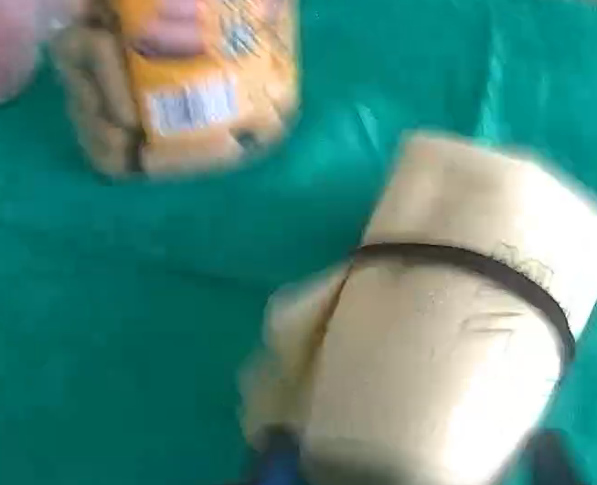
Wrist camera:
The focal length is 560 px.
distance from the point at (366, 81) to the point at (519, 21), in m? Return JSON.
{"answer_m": 0.143}

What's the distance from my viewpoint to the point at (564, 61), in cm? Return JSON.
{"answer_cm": 29.2}

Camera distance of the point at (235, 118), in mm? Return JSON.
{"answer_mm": 215}

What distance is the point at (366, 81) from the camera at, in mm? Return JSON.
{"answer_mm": 281}

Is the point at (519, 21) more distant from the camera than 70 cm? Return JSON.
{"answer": false}

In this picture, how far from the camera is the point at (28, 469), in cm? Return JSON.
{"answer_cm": 14.3}

